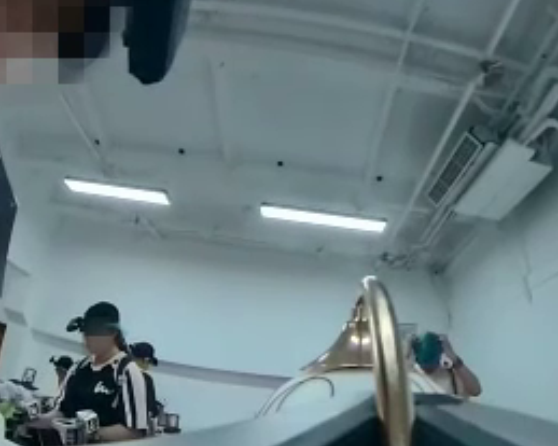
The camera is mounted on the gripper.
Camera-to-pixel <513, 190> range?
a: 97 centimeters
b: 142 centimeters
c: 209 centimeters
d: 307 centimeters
c: 209 centimeters
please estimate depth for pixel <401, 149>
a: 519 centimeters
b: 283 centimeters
b: 283 centimeters
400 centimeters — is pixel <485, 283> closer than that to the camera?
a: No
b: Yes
b: Yes
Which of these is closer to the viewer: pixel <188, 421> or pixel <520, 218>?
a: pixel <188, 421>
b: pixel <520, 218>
b: pixel <520, 218>
